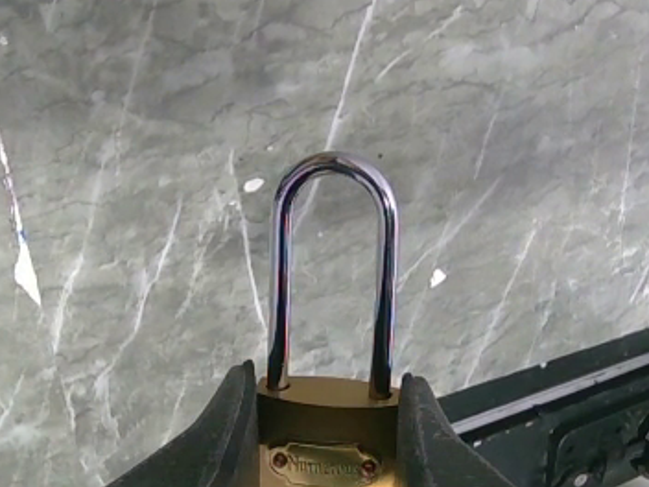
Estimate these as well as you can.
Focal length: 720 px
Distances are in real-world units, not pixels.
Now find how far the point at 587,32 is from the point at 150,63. Around 0.194 m
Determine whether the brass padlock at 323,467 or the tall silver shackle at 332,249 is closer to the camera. The brass padlock
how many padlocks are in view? there is one padlock.
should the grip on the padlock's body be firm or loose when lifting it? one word firm
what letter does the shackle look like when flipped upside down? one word u
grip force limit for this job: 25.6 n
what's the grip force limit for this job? the grip force limit is 25.6 n.
